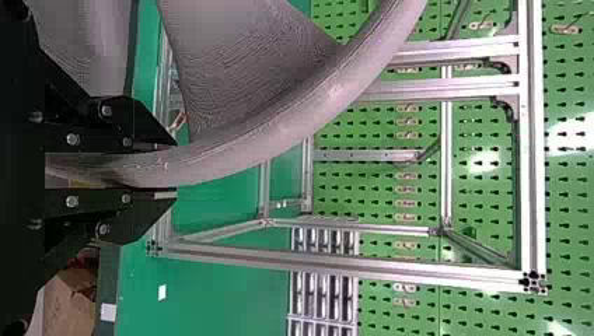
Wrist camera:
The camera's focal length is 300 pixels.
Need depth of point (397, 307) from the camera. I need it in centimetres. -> 108.6 cm
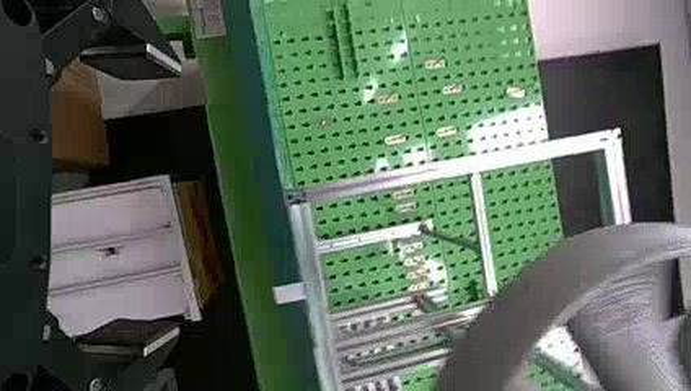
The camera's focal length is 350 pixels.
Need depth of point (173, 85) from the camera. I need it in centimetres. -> 129.9 cm
